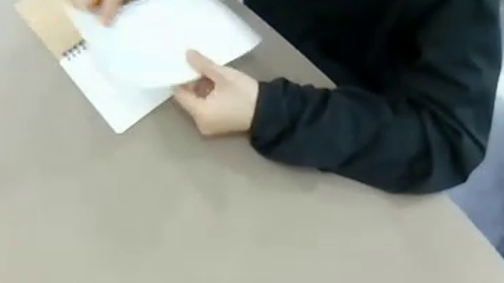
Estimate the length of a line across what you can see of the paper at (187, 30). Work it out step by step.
Real size ~ 20.0 cm
Endpoints: (92, 53), (239, 19)
Apparent size = sqrt((239 - 92)**2 + (53 - 19)**2) = 151 px
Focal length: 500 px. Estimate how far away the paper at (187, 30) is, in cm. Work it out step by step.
Depth = focal length * real size / apparent size = 500 * 20.0 / 151 = 66.2 cm
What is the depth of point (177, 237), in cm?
56.7
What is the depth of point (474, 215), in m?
1.44
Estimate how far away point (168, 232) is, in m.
0.57
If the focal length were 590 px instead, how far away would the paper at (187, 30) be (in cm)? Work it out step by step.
Depth = focal length * real size / apparent size = 590 * 20.0 / 151 = 78.1 cm
